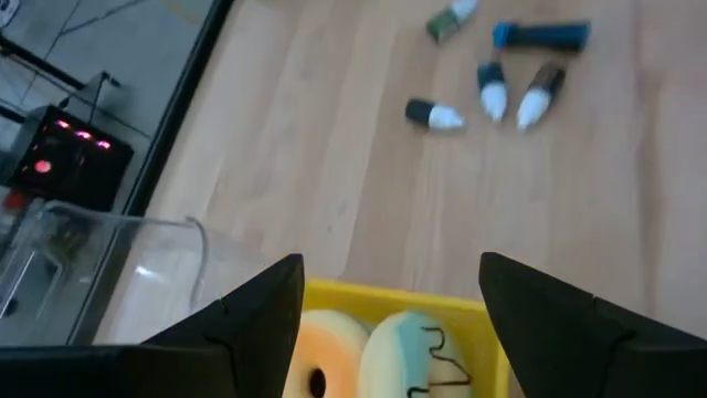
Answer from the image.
the point at (250,18) or the point at (456,307) in front - The point at (456,307).
depth of the point at (70,143) - 208.0 cm.
closer one (the point at (292,201), the point at (681,92)) - The point at (681,92).
